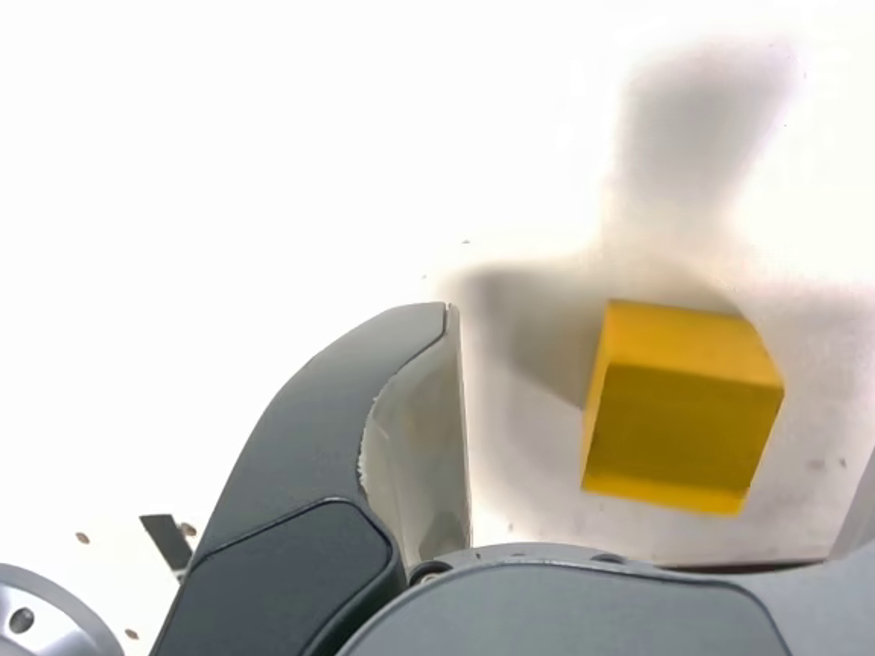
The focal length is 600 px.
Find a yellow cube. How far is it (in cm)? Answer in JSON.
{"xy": [687, 387], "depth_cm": 14.1}
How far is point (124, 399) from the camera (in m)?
0.237
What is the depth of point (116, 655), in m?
0.320
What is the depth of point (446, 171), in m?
0.168
